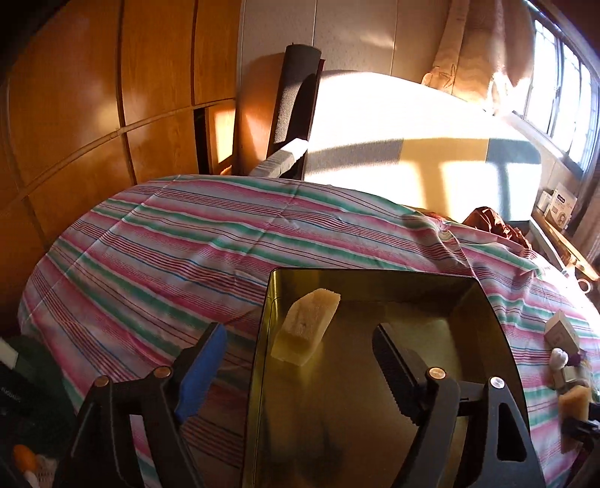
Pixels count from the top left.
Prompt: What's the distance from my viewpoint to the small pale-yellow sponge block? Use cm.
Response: 18.2

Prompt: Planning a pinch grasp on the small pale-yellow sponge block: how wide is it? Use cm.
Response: 3.5

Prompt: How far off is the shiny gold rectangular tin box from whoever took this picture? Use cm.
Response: 22.3

